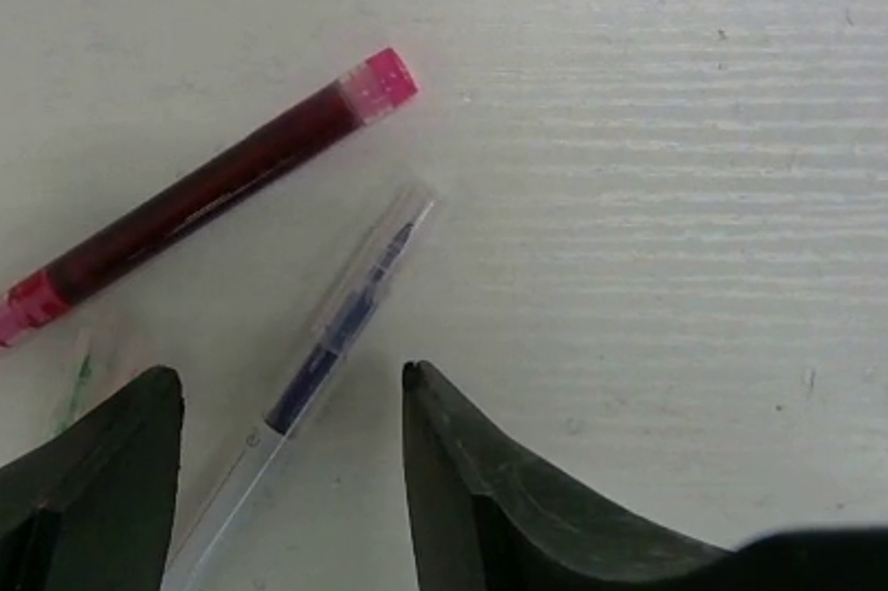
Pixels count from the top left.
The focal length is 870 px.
<question>A scan reads the image's pixels row by row starting from the top. Which does it reach first, the red pen near (376,86) or the blue pen near (343,317)?</question>
<answer>the red pen</answer>
<question>Cropping slivers off the image's lower edge, which object is lost sooner, the blue pen near (343,317) or the red pen near (376,86)?</question>
<answer>the blue pen</answer>
